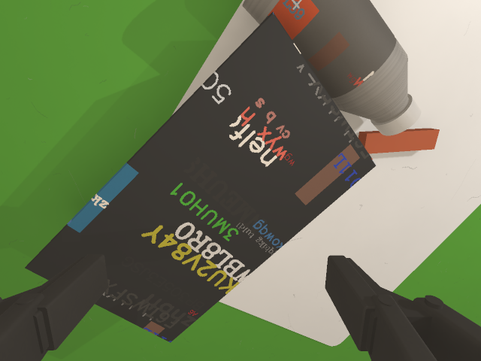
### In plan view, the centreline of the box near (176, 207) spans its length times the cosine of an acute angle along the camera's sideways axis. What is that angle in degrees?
43

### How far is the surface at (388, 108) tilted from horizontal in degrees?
37

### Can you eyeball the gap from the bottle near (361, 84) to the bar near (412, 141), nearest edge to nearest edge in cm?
0.6

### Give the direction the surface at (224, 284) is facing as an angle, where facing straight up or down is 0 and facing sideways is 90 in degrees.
0

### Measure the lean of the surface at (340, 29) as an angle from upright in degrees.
75

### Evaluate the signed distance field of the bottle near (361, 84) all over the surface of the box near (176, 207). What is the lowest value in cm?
0.5

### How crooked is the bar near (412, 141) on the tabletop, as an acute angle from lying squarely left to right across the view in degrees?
1

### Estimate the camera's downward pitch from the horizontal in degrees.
68

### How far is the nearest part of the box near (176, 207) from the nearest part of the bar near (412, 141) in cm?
2.8

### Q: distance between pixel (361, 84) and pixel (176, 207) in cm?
13.8

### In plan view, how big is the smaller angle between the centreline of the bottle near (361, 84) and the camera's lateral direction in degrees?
40

